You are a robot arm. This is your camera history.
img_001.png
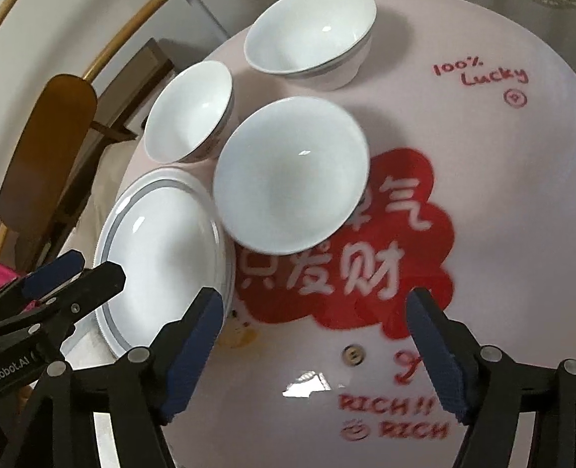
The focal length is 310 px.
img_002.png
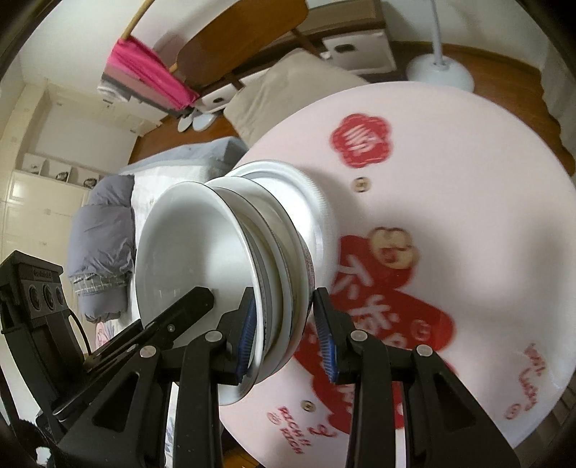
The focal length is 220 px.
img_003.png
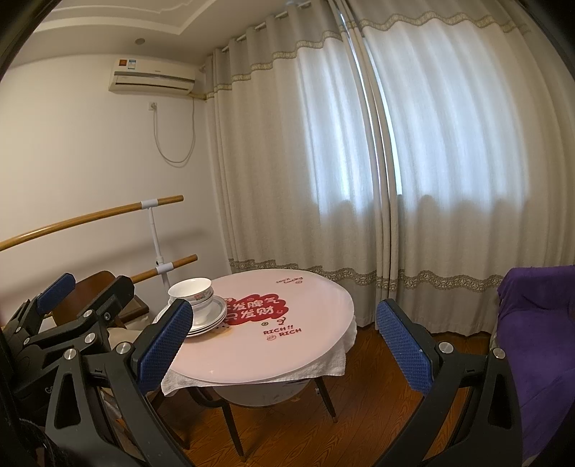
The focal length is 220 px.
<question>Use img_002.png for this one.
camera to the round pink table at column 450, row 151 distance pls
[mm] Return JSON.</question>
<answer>{"result_mm": 156}</answer>
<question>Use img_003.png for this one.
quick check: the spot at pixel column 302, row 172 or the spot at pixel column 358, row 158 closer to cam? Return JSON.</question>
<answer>{"result": "spot at pixel column 358, row 158"}</answer>
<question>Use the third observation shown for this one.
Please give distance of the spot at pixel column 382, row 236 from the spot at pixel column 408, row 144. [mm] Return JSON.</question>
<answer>{"result_mm": 518}</answer>
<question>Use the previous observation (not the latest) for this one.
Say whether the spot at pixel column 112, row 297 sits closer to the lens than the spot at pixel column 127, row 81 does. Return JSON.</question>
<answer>{"result": true}</answer>
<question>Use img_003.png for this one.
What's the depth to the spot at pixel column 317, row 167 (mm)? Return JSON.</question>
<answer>{"result_mm": 1239}</answer>
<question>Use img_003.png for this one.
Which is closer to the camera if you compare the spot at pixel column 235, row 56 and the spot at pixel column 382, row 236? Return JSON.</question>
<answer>{"result": "spot at pixel column 382, row 236"}</answer>
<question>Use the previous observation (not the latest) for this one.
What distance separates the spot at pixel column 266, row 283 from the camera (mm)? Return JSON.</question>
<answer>{"result_mm": 95}</answer>
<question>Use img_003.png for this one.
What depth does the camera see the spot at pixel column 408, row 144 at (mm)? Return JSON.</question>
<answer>{"result_mm": 950}</answer>
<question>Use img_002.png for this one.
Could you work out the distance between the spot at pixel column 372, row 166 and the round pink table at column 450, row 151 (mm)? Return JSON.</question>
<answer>{"result_mm": 85}</answer>
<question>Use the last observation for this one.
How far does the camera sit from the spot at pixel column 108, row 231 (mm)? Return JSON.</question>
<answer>{"result_mm": 1212}</answer>
